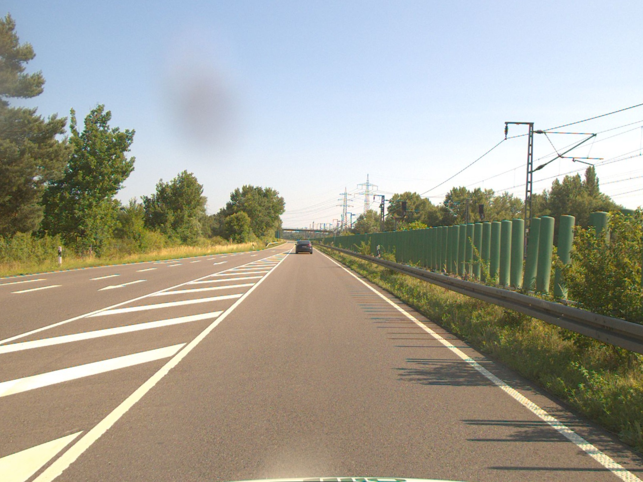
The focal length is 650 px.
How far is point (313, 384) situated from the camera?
6841 millimetres

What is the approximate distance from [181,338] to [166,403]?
404 cm

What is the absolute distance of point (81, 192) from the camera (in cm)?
3907

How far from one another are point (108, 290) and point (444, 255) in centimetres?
972

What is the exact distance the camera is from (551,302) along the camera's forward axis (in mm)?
9147

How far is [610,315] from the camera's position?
7.62 meters

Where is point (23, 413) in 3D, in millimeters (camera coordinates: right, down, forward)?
(-2593, 1432, 5660)

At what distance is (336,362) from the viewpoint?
8.22m

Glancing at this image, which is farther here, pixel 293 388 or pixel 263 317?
pixel 263 317

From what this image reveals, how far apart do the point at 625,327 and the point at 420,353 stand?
2766 millimetres

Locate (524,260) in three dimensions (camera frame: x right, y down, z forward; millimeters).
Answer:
(3685, 331, 11812)

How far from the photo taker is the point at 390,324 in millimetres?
12038

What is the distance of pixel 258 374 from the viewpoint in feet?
24.0

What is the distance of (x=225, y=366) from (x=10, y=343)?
3.59 m

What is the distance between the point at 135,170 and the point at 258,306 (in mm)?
30274

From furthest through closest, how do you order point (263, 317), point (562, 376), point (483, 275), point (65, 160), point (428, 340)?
point (65, 160) > point (483, 275) > point (263, 317) > point (428, 340) > point (562, 376)

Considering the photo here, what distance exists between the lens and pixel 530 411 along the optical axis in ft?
19.4

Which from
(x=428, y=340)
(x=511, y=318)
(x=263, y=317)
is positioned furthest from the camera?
(x=263, y=317)

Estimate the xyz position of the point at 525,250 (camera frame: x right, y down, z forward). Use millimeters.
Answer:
(3718, 161, 11829)

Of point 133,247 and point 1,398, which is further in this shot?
point 133,247

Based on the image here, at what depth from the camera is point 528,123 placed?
36936 mm

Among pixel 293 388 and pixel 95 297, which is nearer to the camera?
pixel 293 388

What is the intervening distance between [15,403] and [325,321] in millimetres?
6889
